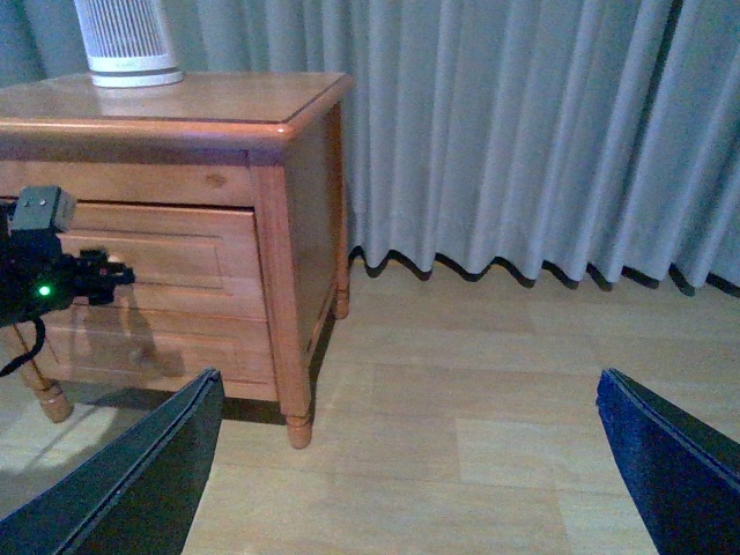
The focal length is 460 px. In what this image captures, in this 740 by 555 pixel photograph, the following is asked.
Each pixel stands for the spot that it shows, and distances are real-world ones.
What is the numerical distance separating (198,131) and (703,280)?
3.802ft

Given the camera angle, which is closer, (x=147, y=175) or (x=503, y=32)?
(x=147, y=175)

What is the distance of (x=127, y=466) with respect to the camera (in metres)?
0.070

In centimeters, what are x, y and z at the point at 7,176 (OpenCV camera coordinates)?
(-39.9, -11.8, 50.2)

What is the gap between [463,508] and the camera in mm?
643

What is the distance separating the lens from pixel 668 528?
0.266ft

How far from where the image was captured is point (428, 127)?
37.83 inches

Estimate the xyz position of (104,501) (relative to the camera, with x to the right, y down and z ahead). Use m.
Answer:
(-0.037, 0.030, 0.064)

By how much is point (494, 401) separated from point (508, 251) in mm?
444

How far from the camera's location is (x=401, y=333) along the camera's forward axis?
0.982 meters

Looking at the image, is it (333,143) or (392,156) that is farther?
(392,156)

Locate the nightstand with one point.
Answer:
(175, 111)

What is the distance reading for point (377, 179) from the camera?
3.367 ft

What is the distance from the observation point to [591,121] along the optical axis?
94.7 cm

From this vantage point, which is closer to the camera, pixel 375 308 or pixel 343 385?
pixel 343 385

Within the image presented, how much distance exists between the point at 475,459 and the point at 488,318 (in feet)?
1.261

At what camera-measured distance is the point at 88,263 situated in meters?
0.434

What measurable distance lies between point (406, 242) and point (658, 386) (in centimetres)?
60.6
